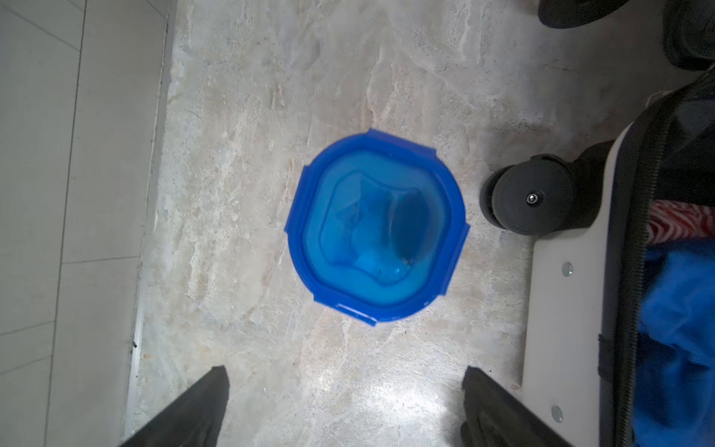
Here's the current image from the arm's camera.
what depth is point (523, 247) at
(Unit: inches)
9.7 in
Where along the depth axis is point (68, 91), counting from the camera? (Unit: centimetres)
24.9 cm
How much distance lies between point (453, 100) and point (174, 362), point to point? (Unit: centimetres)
41.6 cm
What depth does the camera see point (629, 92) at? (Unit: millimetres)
230 mm
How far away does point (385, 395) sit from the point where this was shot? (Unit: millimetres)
269 mm
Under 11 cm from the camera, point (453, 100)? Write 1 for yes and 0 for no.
0
